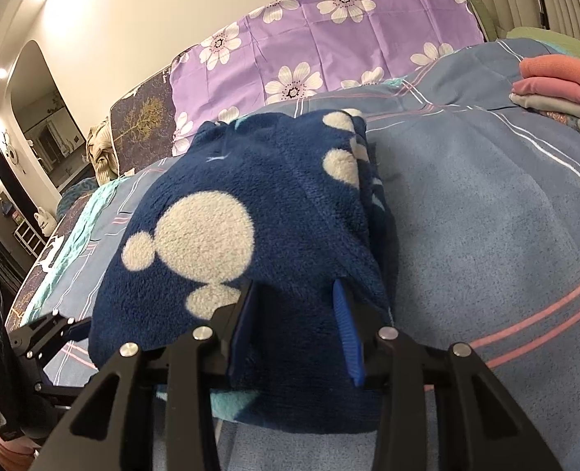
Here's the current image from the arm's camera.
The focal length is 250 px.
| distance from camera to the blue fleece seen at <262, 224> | 0.131 m. |
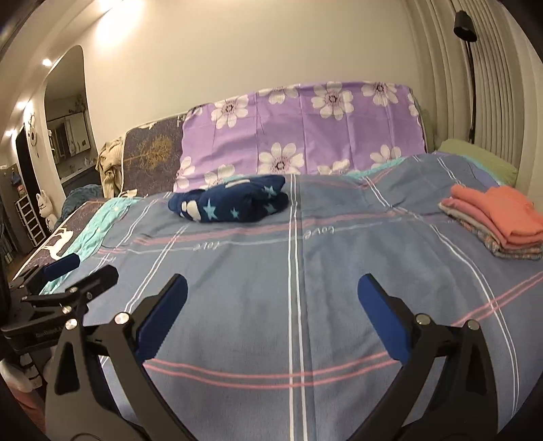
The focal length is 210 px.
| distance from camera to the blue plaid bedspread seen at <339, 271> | 0.314 m. |
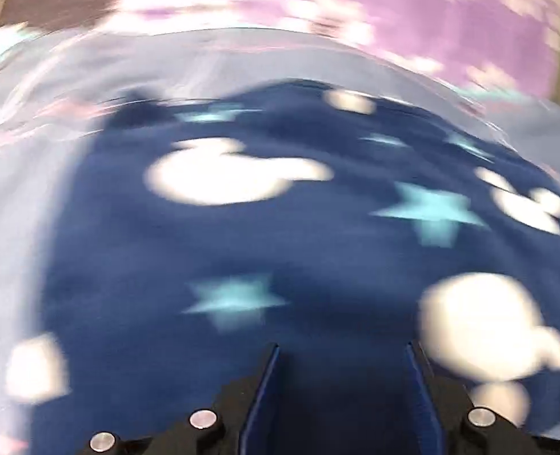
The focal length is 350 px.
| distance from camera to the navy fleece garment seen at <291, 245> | 0.148 m. |
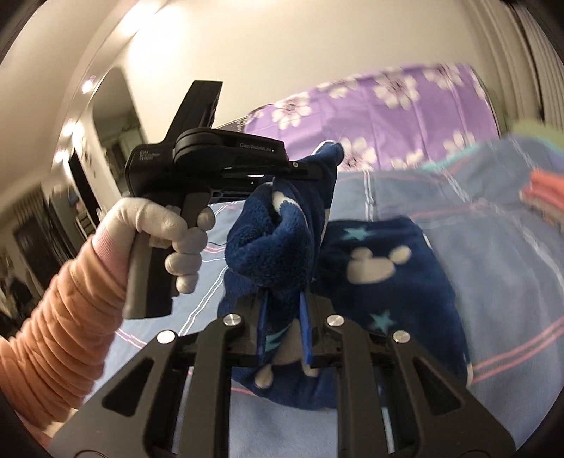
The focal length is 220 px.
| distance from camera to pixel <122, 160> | 3.084 m. |
